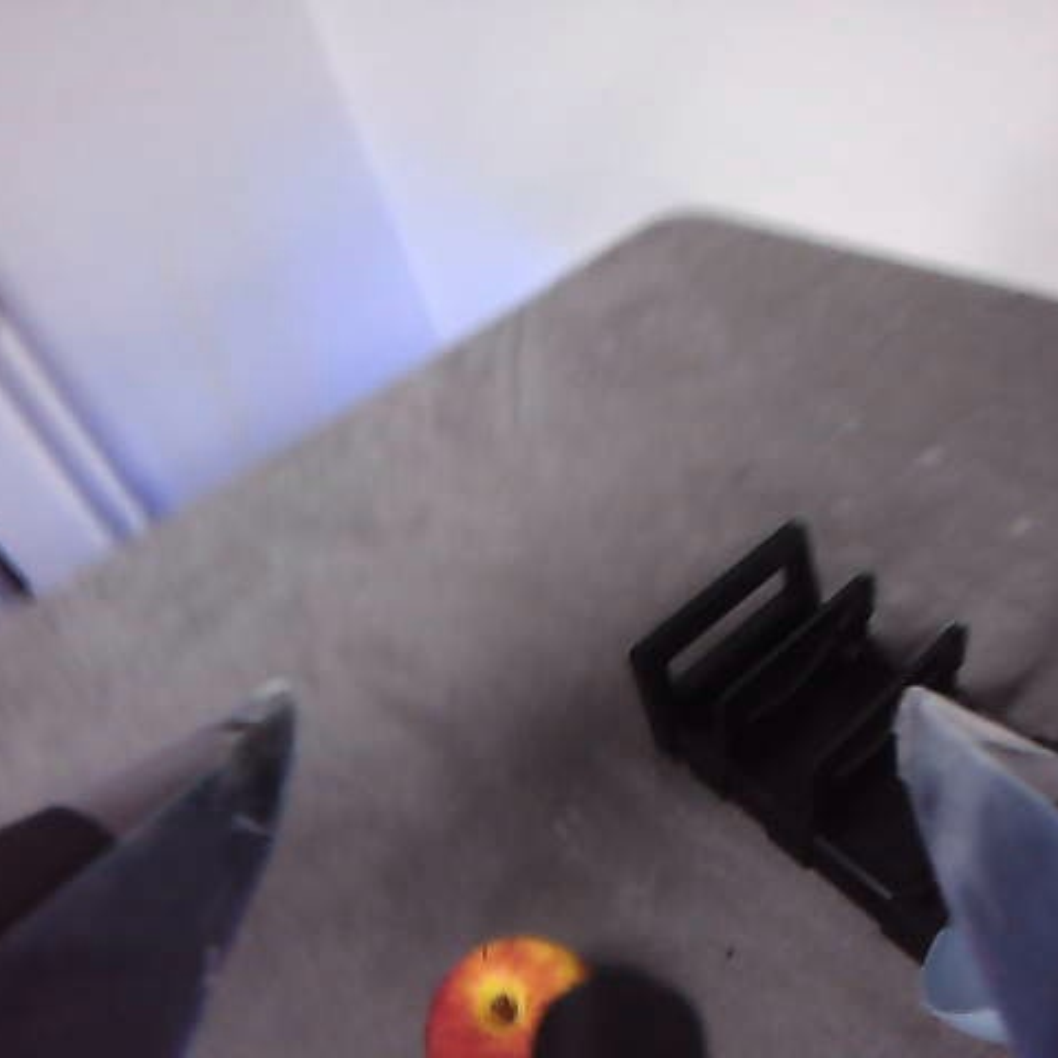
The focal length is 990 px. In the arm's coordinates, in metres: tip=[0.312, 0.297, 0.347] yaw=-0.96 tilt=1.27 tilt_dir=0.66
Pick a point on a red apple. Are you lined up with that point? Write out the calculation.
Red apple: pixel (492, 997)
Spot straight below the gripper: below the image
Offset right in the image ≈ -0.082 m
Offset up in the image ≈ 0.098 m
Image right, in the arm's axes = (cos(yaw), sin(yaw)) = (cos(-0.96), sin(-0.96)) = (0.574, -0.819)
Image up, in the arm's axes = (-sin(yaw), cos(yaw)) = (0.819, 0.574)
Move = offset right × image right + offset up × image up = -0.082 × (0.574, -0.819) + 0.098 × (0.819, 0.574) = (0.033, 0.123) m
Target = tip + move = (0.312, 0.297) + (0.033, 0.123) = (0.345, 0.420) m
Length of the move = √(0.033² + 0.123²) = 0.127 m
Lined up (within 0.02 m)? 0.127 ≥ 0.02, so no
